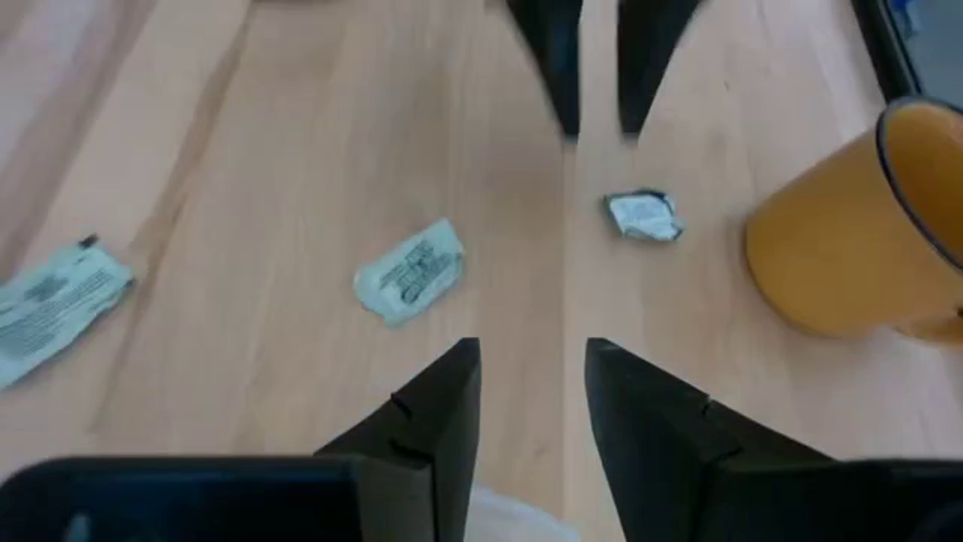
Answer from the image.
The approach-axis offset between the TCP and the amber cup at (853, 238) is 0.131 m.
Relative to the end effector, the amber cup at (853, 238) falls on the right.
